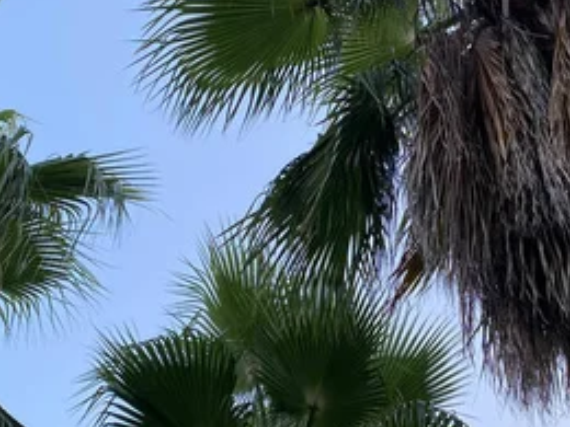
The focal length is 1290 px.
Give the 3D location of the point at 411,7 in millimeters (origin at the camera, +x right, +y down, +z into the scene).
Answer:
(550, -900, 5644)

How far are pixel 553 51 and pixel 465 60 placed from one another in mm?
339

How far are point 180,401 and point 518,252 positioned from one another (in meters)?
2.35

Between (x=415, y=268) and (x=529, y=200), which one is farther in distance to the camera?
(x=415, y=268)

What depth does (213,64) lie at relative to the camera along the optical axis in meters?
6.22

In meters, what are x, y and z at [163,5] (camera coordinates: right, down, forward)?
(-0.55, -0.94, 5.97)

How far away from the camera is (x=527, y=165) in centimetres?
467

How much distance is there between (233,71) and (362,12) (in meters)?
0.73

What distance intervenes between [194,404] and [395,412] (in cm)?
108

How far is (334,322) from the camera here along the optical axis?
6503 mm

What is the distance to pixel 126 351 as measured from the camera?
6528mm

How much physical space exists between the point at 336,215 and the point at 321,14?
1.02m

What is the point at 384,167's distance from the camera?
229 inches

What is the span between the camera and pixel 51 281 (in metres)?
7.07

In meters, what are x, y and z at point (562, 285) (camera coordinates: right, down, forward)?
(1.05, 0.27, 4.81)

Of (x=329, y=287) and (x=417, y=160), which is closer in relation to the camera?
(x=417, y=160)

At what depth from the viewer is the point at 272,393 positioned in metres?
6.70

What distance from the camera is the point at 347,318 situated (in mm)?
6489

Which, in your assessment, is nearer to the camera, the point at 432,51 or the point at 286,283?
the point at 432,51

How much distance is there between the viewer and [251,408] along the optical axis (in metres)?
6.80

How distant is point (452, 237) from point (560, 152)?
0.55 metres
